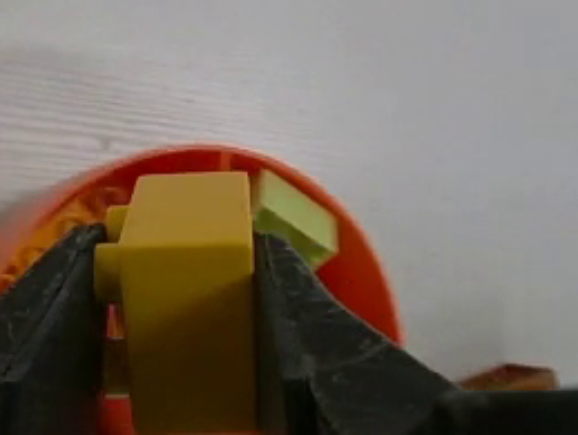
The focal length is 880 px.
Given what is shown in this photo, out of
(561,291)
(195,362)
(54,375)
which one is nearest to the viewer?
(54,375)

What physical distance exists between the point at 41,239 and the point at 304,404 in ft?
0.669

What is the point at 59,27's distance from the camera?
0.350 metres

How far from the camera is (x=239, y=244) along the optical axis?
13.0cm

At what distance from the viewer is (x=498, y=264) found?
0.460 m

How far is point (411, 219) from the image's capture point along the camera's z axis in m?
0.434

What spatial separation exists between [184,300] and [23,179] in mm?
228

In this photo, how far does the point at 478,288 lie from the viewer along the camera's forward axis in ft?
1.485

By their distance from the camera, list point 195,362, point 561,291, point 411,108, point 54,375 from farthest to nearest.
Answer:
point 561,291, point 411,108, point 195,362, point 54,375

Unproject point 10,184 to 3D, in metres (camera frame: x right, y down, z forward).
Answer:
(-0.110, -0.013, 0.337)

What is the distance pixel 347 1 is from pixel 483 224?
13.3 centimetres

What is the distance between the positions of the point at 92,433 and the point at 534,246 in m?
0.382

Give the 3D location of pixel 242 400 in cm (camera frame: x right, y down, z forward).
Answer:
(-0.8, 2.9, 14.0)

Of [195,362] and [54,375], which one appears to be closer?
[54,375]

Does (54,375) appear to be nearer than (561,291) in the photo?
Yes

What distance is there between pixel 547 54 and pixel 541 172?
6.6 cm

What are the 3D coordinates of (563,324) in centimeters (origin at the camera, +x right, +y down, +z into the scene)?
(14.4, 5.6, 48.0)

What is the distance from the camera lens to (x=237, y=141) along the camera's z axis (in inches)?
15.29

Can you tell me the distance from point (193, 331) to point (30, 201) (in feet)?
0.742

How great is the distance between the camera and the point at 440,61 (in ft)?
1.471

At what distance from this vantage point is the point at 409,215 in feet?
1.423

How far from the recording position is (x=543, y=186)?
0.479m
